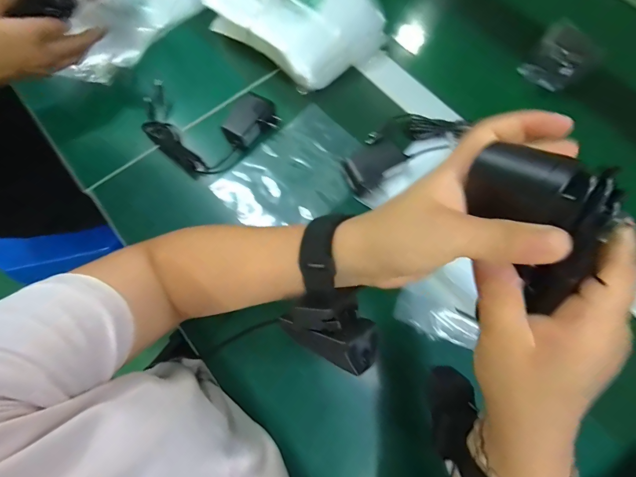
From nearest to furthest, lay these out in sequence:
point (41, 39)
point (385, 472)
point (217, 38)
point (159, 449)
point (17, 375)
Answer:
point (17, 375)
point (159, 449)
point (385, 472)
point (41, 39)
point (217, 38)

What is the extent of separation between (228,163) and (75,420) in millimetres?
309

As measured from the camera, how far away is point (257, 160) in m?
0.400

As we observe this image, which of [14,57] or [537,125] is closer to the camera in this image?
[537,125]

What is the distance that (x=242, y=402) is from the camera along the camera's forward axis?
1.022 ft

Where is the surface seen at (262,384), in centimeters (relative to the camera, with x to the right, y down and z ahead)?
(-5.9, 15.2, 32.0)

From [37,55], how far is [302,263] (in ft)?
1.370

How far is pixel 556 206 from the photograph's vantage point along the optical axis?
14.0cm

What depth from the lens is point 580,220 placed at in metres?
0.136

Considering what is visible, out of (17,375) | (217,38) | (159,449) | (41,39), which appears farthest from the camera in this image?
(217,38)

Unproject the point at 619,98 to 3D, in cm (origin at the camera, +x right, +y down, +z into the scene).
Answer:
(86.7, -40.6, 91.7)

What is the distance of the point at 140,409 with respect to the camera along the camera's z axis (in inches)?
7.21

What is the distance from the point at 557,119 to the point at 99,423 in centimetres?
29.3

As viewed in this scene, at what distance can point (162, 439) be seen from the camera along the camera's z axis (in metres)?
0.177

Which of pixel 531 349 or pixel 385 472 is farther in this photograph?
pixel 385 472

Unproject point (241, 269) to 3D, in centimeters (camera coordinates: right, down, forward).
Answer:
(-6.4, 2.5, 24.9)

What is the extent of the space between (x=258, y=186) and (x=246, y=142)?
6.1cm

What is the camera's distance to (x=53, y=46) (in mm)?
344

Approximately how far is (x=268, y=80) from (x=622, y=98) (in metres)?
1.066

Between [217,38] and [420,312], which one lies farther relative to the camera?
[217,38]

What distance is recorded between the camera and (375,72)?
0.460m

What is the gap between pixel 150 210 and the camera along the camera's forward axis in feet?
1.386

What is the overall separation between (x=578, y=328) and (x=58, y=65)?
567 millimetres
